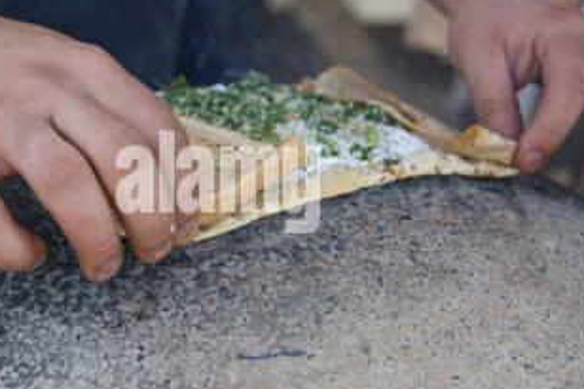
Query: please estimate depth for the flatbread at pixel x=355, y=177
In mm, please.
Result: ~791 millimeters
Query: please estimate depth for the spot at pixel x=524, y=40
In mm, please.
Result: ~896 millimeters
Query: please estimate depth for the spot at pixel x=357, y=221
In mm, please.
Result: ~776 millimeters
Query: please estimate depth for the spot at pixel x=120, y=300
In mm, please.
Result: ~724 millimeters
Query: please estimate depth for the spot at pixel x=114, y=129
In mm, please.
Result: ~668 millimeters
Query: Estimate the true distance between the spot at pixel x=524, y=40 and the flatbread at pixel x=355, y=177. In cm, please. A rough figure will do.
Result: ~17 centimeters
